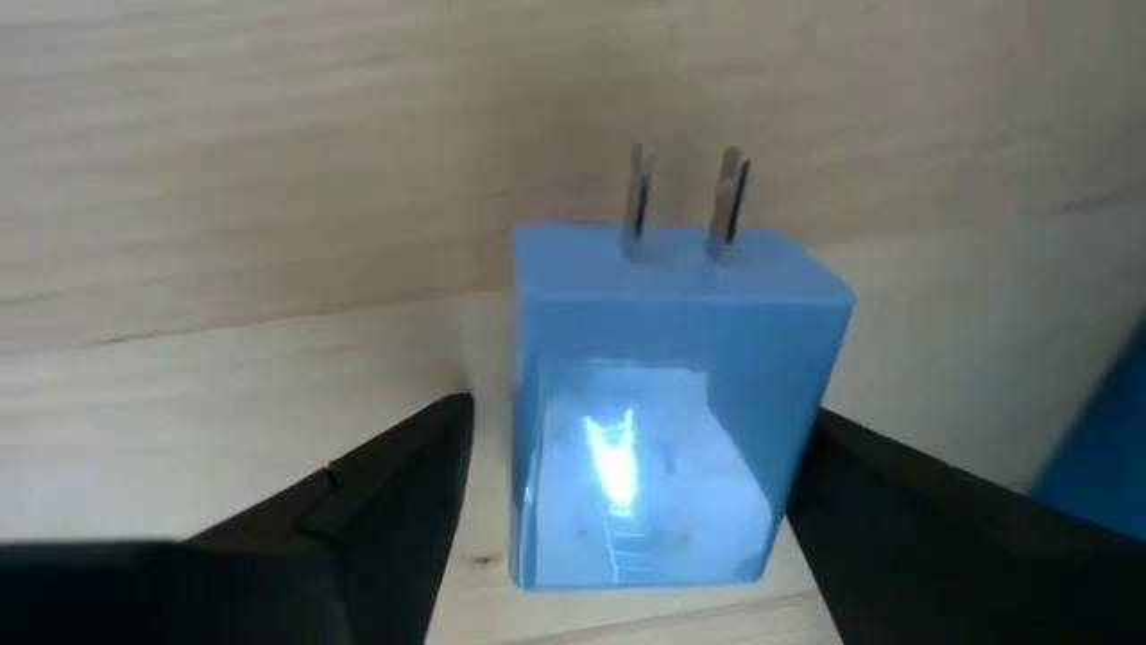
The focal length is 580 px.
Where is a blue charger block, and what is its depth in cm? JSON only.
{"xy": [677, 346], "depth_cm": 7.7}
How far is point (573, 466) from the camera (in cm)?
8.4
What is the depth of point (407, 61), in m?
0.081
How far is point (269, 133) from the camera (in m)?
0.084
